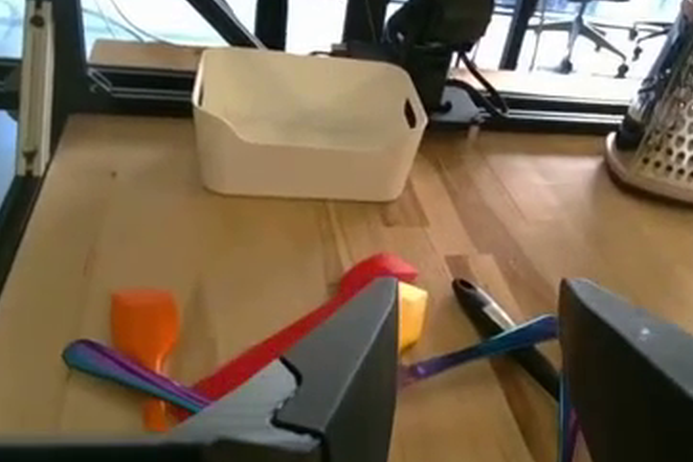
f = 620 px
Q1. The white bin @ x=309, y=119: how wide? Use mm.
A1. I'd put it at 189 millimeters.

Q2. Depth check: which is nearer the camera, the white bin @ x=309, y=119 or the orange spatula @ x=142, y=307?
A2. the orange spatula

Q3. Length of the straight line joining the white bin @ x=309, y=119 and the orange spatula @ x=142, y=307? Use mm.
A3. Roughly 284 millimeters.

